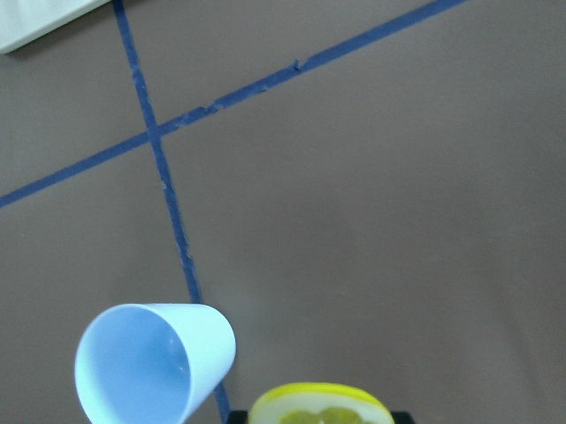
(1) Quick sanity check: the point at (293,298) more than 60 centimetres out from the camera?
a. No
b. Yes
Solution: a
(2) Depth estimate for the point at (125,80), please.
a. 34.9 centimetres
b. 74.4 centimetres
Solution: a
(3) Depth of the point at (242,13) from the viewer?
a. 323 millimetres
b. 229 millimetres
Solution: a
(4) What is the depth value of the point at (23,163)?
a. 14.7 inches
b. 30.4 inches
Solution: a
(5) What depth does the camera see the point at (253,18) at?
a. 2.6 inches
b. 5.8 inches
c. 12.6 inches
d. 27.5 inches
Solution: c
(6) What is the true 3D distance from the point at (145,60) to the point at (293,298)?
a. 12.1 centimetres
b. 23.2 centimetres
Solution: b
